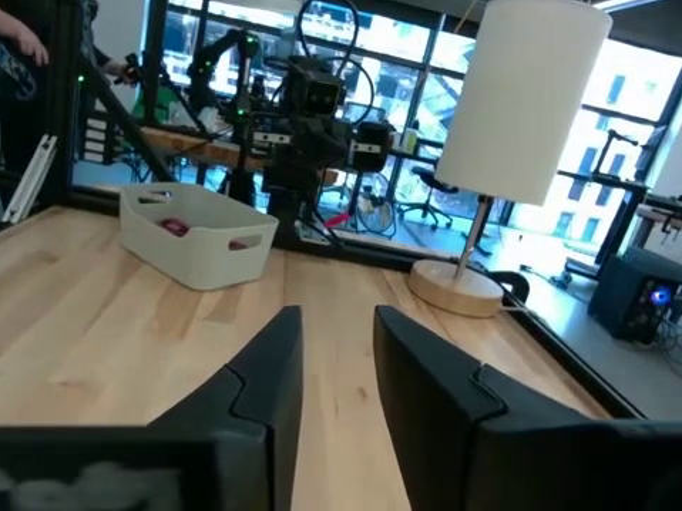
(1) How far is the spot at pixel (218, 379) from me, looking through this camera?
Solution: approx. 2.7 in
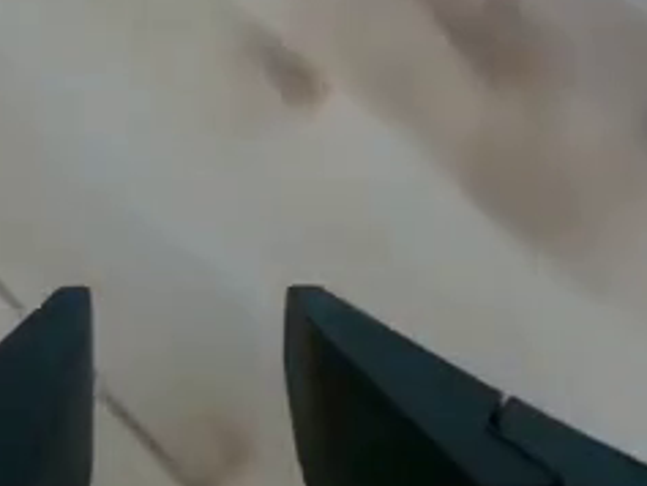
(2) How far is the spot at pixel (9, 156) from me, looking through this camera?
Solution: approx. 7.7 in
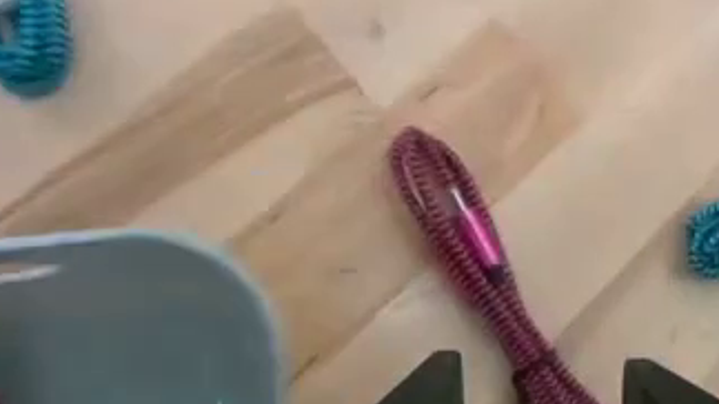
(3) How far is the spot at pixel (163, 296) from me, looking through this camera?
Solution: approx. 8.0 in
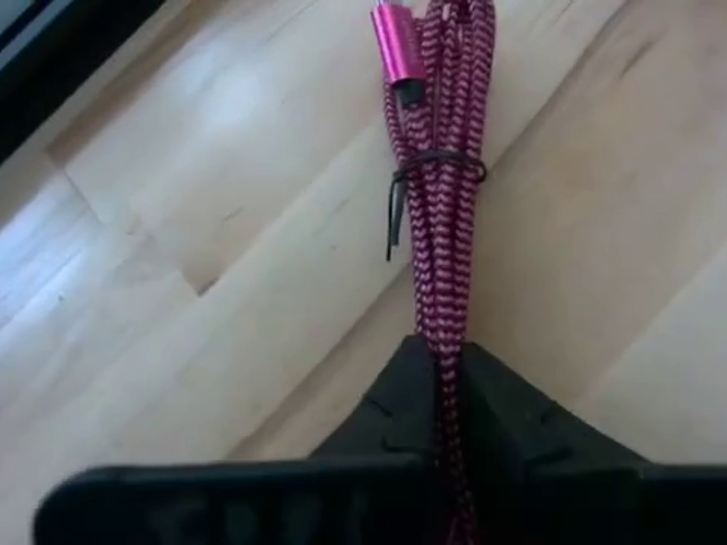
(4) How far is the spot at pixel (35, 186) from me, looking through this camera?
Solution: approx. 6.7 in
